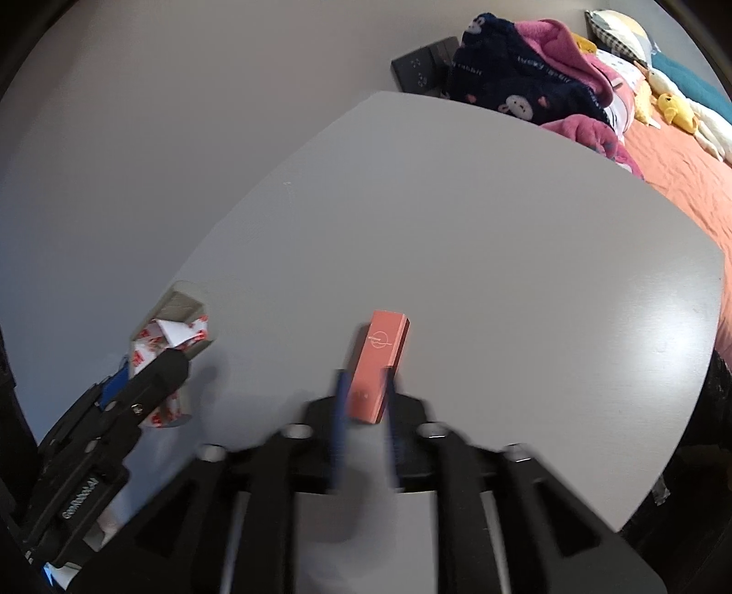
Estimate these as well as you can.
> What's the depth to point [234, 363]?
221 millimetres
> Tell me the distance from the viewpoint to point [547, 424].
123 millimetres
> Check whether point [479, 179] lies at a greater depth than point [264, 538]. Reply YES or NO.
YES
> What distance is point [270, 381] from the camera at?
200 millimetres
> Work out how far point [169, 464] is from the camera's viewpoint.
205 millimetres
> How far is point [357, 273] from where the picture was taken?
210 millimetres
